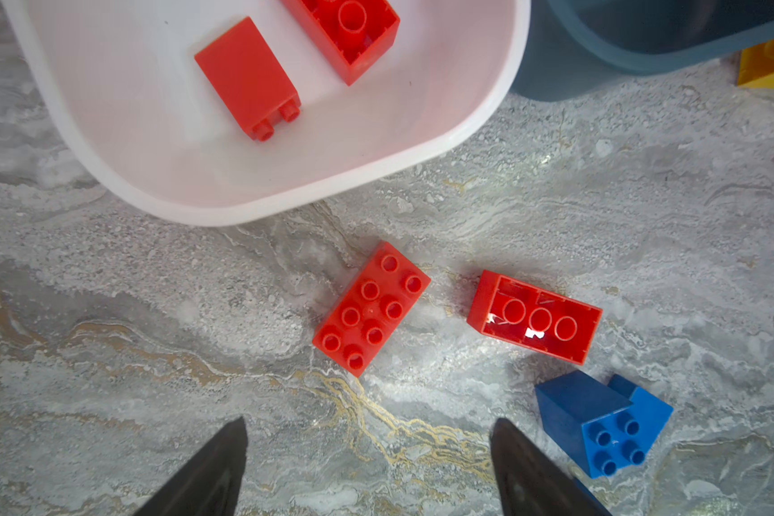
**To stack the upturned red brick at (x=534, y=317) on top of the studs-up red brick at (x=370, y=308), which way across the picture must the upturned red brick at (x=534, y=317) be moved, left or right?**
left

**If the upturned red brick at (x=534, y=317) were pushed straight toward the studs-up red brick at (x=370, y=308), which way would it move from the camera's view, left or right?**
left

